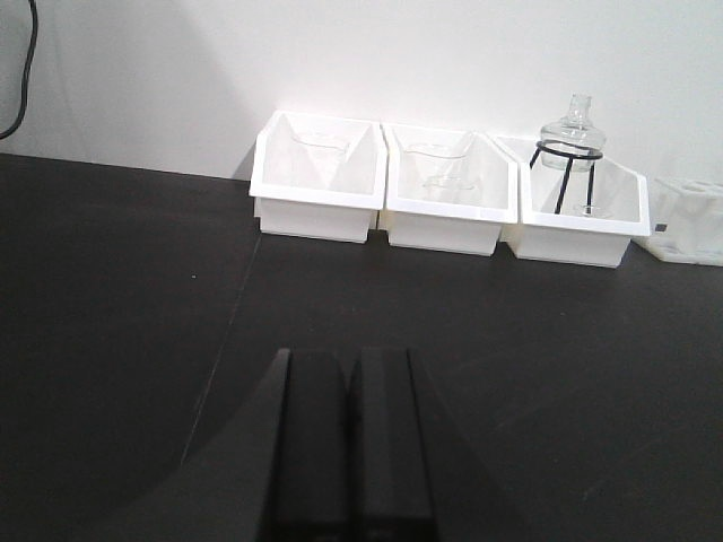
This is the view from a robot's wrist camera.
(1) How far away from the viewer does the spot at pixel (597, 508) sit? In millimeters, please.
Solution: 335 mm.
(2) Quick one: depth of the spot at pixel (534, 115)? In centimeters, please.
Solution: 83.3 cm.
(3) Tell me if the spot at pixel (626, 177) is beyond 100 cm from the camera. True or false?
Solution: False.
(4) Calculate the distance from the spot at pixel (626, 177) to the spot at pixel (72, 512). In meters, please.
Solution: 0.676 m.
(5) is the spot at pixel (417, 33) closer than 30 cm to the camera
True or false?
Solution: False.
